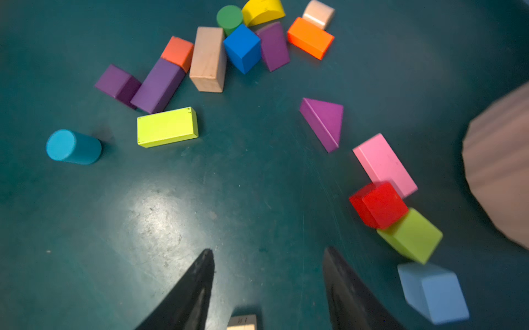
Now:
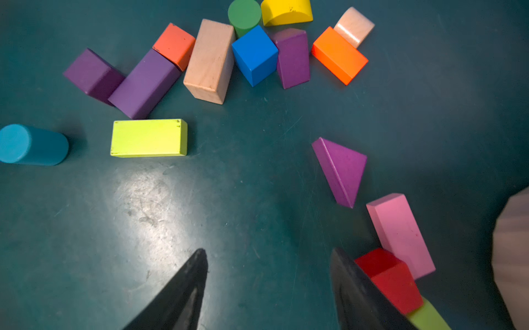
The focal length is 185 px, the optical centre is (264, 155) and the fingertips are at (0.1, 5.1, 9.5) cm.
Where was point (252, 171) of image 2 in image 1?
[254, 140]
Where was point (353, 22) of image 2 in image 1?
[316, 10]
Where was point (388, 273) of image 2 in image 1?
[375, 194]
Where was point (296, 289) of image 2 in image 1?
[306, 230]
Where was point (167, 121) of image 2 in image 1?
[179, 110]
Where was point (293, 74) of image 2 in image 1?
[276, 58]
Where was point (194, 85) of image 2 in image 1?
[198, 77]
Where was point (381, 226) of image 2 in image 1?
[367, 162]
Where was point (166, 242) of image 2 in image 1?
[190, 209]
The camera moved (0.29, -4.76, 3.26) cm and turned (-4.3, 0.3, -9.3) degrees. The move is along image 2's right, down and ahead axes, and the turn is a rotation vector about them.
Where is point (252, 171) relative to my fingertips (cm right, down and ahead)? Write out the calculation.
In image 1: (254, 140)
Lens distortion: small
Corrected for the turn = (254, 140) rotated by (4.3, -0.3, 9.3) degrees = (257, 124)
Shift in y = 124 - 171 = -47 px
Pixels from centre = 124 - 155 = -31 px
Depth = (focal length * move down - pixels from centre * move ahead) / shift = (185 * (-4.76) - (-31) * 3.26) / (-47) = (-880.6 - (-101.06)) / (-47) = -779.54 / (-47) = 16.6 cm
Right of the camera = (x - centre x) * depth / focal length = (252 - 264) * 16.6 / 185 = -1.1 cm
Down from the camera = (y - centre y) * depth / focal length = (171 - 155) * 16.6 / 185 = 1.4 cm
Offset = (right, down, depth) - fingertips = (-1.1, 1.4, 16.6) - (0.1, 5.1, 9.5) = (-1.2, -3.7, 7.1) cm
Between the fingers? no
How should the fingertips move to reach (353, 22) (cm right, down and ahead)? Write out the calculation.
In image 1: (316, 10)
Lens distortion: small, but non-square pixels can throw off triangulation
Depth by eye ≈ 18.0 cm
Right of the camera ≈ 8.6 cm
Down from the camera ≈ -12.1 cm
Offset = (right, down, depth) - fingertips = (8.6, -12.1, 18.0) - (0.1, 5.1, 9.5) = (8.5, -17.2, 8.5) cm
Between the fingers? no
